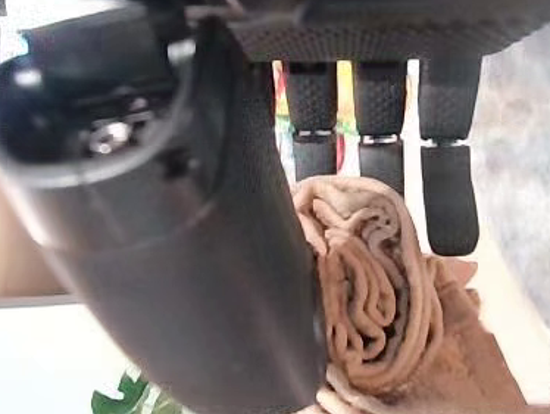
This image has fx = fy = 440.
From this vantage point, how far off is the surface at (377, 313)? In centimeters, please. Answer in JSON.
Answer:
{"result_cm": 10}
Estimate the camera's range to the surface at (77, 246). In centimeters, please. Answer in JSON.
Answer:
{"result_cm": 7}
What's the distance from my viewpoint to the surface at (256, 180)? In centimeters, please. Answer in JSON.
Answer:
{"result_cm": 7}
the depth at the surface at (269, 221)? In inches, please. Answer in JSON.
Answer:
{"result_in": 3}
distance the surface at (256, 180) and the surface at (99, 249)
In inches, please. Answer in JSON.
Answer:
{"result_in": 1}
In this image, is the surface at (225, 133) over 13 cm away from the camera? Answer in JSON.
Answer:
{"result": false}
